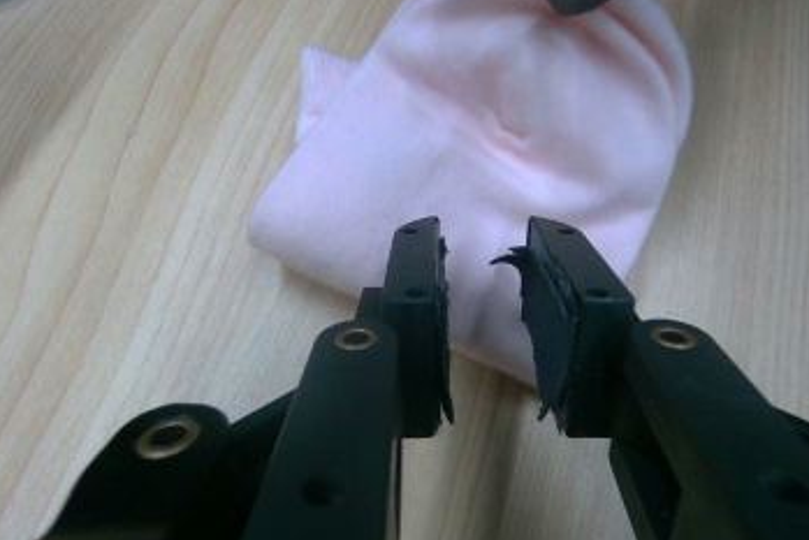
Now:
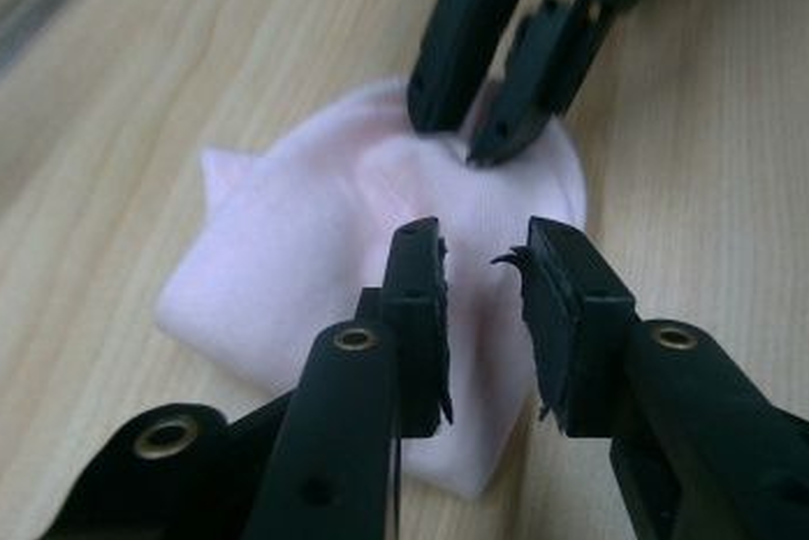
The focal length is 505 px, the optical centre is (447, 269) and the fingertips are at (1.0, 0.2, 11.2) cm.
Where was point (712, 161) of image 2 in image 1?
[773, 120]
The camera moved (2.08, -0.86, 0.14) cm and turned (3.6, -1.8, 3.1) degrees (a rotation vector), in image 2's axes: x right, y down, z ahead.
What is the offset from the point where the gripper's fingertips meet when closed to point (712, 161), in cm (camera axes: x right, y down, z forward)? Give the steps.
Match in image 1: (773, 120)
Lens distortion: small
Without the rotation = (773, 120) rotated by (-3.6, 1.8, -3.1) degrees = (782, 133)
Parallax in x = 782 - 712 = 70 px
Pixels from centre = 782 - 447 = 335 px
Depth = (focal length × move right - pixels from centre × move ahead) / parallax = (505 × 2.08 - 335 × 0.14) / 70 = (1050.4 - 46.9) / 70 = 1003.5 / 70 = 14.3 cm
Right of the camera = (x - centre x) × depth / focal length = (712 - 447) × 14.3 / 505 = 7.5 cm
Down from the camera = (y - centre y) × depth / focal length = (161 - 269) × 14.3 / 505 = -3.1 cm
From the fingertips = (right, down, depth) - fingertips = (7.5, -3.1, 14.3) - (1.0, 0.2, 11.2) = (6.5, -3.3, 3.1) cm
If I closed now, would that point be between the fingertips? no
